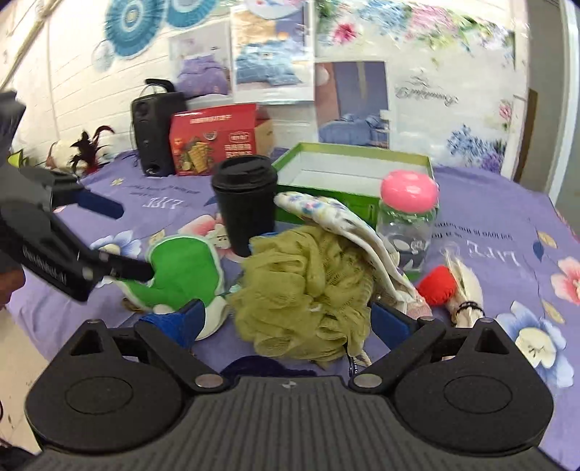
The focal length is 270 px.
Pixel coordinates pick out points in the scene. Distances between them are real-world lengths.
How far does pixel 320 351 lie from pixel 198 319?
0.383 feet

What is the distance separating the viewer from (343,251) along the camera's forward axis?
203mm

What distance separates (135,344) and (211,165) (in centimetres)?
58.5

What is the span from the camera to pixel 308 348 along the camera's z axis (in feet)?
0.640

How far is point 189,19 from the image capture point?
518 millimetres

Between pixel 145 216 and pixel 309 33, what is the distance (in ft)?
1.733

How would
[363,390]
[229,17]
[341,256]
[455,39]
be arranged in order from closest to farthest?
[363,390], [341,256], [455,39], [229,17]

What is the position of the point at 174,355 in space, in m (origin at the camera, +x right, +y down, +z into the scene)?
(-0.032, 0.033, 0.064)

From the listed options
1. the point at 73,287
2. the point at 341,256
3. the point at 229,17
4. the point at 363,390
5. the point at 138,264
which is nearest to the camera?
the point at 363,390

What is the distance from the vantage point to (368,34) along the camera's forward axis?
448 mm

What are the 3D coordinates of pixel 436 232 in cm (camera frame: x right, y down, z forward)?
(23.0, -0.4, 38.0)

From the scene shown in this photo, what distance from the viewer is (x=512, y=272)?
11.49 inches

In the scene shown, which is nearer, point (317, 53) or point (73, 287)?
point (73, 287)

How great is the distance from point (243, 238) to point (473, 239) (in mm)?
355

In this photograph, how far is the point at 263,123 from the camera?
0.589 metres

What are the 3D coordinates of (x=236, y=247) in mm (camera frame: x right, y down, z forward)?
(-73, 17, 365)

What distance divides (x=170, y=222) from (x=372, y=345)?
382mm

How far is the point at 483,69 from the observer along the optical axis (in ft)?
1.287

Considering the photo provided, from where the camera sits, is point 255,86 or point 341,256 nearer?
point 341,256

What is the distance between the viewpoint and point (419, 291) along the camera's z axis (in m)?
0.250

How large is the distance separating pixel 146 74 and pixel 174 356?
0.880 metres

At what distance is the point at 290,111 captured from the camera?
2.017 feet

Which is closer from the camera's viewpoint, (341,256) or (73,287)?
(73,287)
